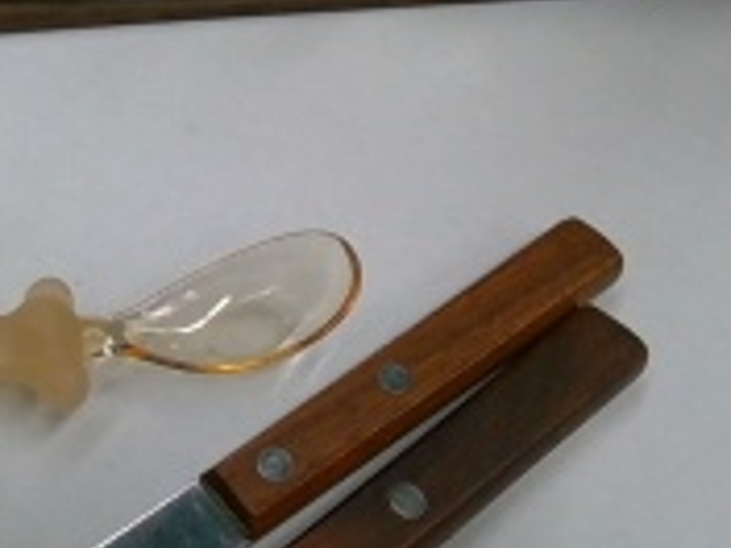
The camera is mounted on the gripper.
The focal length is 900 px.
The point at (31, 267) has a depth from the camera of 6.7 inches.
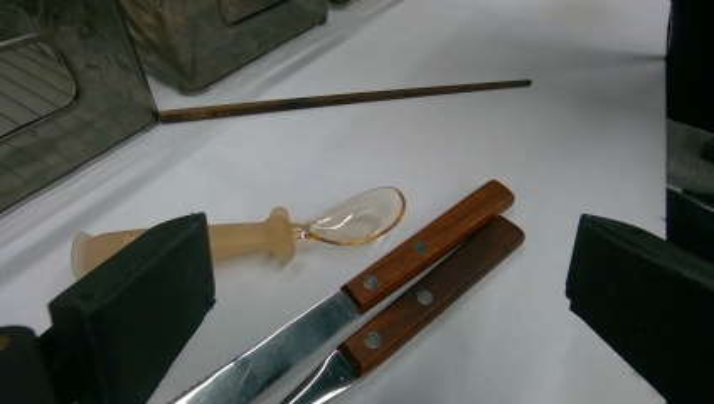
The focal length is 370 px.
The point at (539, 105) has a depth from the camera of 10.2 inches.
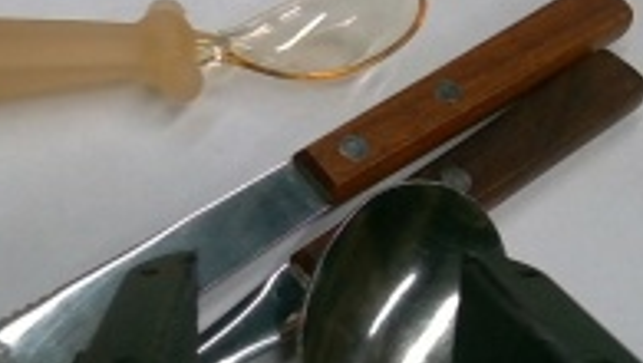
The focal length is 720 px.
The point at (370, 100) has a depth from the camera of 6.6 inches.
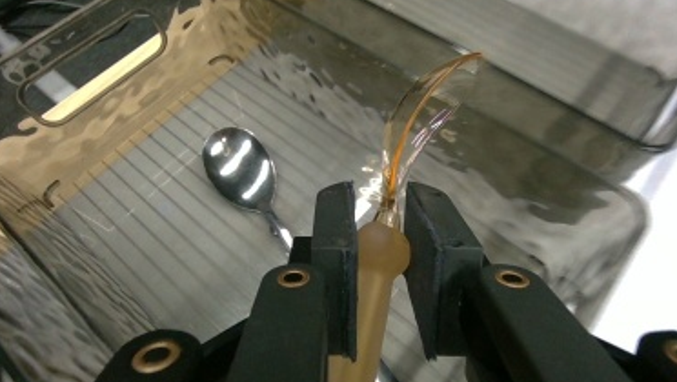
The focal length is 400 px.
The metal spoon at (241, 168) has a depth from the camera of 8.4 inches.
